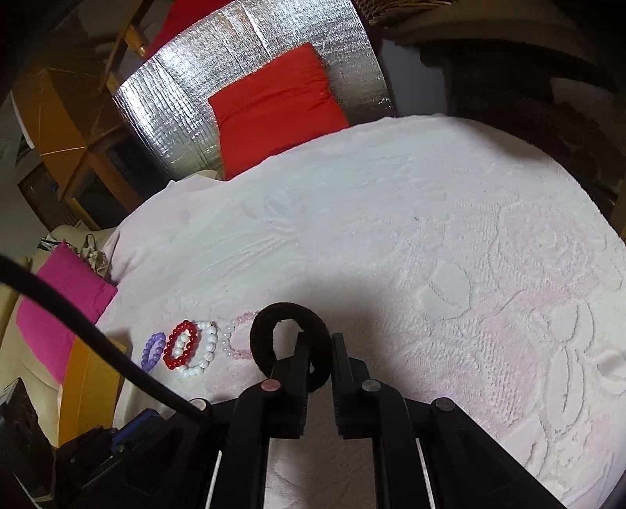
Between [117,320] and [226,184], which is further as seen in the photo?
[226,184]

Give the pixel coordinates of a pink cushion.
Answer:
(75,286)

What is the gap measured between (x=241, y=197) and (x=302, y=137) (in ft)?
0.975

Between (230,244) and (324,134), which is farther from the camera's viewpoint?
(324,134)

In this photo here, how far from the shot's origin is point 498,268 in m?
0.157

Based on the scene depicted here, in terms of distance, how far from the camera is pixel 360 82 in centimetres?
61.3

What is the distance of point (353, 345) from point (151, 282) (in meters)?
0.413

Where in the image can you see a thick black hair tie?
[290, 337]

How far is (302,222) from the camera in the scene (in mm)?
288

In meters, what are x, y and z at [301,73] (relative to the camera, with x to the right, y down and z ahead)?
(-0.047, -0.618, 0.539)

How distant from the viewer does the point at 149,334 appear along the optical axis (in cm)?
28.5

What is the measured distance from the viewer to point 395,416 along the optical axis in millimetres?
61

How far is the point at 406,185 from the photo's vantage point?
0.858ft

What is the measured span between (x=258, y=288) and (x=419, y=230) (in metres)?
0.171

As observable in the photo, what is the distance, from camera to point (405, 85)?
2.013 feet

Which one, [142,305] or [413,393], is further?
[142,305]

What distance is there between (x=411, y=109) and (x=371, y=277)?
847 mm

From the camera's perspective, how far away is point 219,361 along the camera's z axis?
0.205 metres

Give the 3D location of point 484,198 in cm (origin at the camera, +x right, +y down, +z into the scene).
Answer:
(18.1, -8.4, 20.4)
